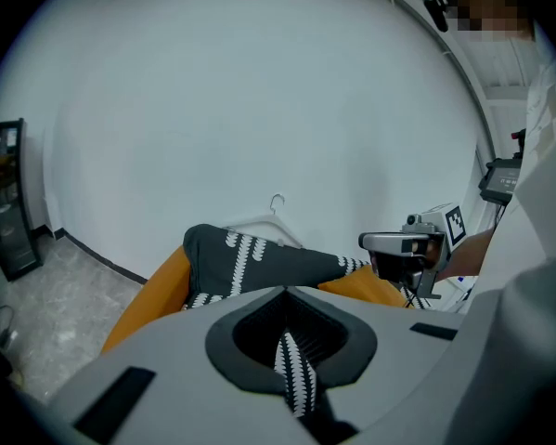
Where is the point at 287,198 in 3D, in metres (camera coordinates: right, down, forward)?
(0.041, -0.107, 0.611)

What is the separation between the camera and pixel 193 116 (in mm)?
449

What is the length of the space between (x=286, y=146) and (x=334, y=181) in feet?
0.880

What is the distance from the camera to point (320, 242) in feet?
2.254

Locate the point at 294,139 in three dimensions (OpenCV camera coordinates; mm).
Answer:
(67, -343, 527)

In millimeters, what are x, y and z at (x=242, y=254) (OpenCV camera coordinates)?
(-155, 139, 601)

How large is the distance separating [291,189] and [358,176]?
13.42 inches

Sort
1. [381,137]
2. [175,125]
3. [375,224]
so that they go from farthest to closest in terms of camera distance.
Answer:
1. [375,224]
2. [381,137]
3. [175,125]

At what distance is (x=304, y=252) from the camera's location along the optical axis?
0.652m

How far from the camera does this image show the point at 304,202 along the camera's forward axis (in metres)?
0.624

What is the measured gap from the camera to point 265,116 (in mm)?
484

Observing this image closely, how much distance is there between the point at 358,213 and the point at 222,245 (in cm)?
67.9

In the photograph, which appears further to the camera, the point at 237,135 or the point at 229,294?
the point at 229,294

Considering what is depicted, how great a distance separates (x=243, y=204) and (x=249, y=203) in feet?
0.082

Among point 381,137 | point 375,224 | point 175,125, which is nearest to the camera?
point 175,125

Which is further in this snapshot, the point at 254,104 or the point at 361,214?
the point at 361,214

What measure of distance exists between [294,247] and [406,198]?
2.475 feet

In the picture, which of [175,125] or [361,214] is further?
[361,214]

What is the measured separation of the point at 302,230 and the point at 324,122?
0.504 metres

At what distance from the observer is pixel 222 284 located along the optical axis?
0.598 meters

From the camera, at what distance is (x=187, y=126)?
0.461m

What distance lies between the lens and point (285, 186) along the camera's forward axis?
593mm

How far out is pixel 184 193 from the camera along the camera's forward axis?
560 millimetres
